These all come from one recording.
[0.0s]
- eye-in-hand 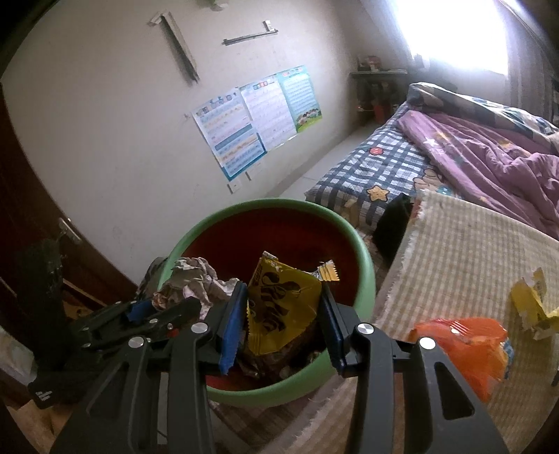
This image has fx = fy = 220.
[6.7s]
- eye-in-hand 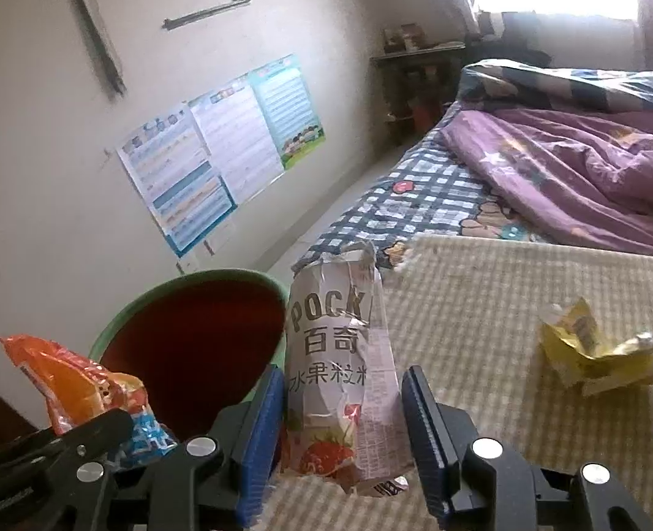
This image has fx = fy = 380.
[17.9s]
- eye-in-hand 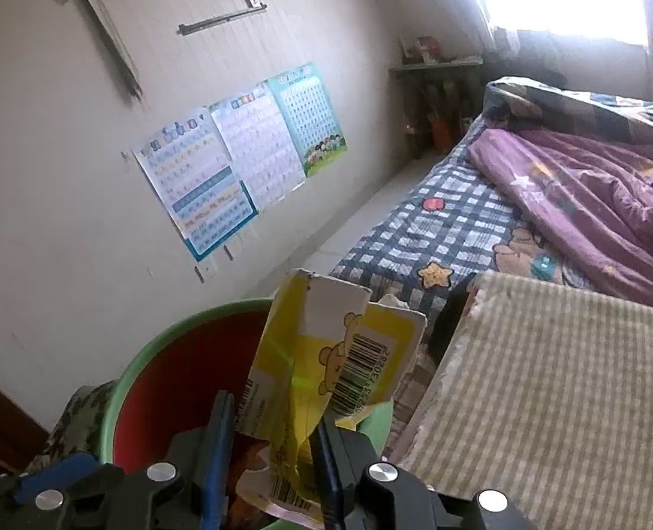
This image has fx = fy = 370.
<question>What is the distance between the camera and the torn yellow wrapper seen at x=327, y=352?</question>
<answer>9.7 cm.</answer>
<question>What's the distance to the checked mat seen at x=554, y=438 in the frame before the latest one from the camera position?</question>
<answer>20.3 cm.</answer>
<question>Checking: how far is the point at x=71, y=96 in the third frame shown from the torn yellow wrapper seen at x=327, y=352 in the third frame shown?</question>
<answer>141.6 cm.</answer>
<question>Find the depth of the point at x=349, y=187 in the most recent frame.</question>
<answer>222.9 cm.</answer>
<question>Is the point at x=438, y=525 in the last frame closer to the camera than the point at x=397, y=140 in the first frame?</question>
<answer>Yes.</answer>
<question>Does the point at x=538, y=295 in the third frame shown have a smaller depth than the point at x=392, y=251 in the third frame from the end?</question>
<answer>Yes.</answer>
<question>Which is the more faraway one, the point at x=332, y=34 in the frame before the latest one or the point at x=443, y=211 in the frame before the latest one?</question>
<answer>The point at x=332, y=34 in the frame before the latest one.</answer>
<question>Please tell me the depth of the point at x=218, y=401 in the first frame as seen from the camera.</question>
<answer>12.8 cm.</answer>
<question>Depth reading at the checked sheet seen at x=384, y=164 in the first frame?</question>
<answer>88.3 cm.</answer>
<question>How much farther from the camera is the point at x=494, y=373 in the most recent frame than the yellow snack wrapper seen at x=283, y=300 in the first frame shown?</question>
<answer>16.8 cm.</answer>
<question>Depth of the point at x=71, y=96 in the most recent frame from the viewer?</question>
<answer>99.1 cm.</answer>
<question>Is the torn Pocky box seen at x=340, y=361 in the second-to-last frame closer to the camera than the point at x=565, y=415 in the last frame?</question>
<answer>Yes.</answer>
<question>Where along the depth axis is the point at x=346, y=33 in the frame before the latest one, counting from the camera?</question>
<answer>220.8 cm.</answer>
